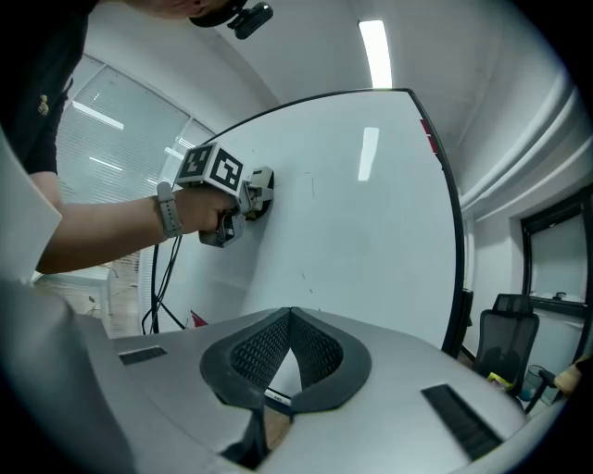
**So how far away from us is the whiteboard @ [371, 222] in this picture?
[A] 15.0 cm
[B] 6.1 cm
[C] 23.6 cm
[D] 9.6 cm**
C

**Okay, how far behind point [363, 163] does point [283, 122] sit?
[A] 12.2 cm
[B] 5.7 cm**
A

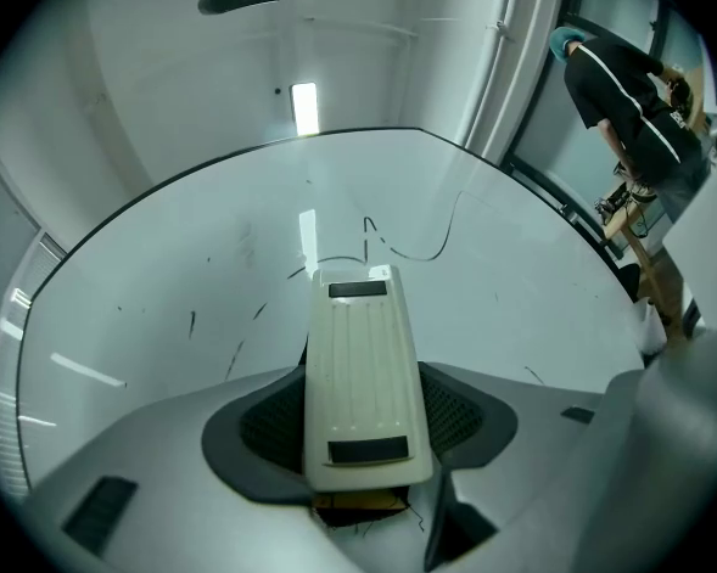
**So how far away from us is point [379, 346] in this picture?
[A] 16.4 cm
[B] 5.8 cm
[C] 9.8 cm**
C

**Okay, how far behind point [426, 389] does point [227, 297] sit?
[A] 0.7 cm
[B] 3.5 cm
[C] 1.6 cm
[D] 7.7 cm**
B

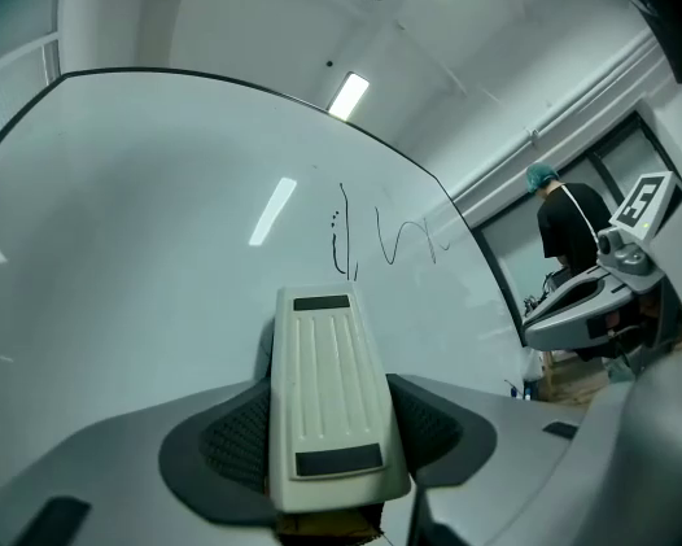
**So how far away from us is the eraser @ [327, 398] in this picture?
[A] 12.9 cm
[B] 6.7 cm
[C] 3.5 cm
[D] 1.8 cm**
B

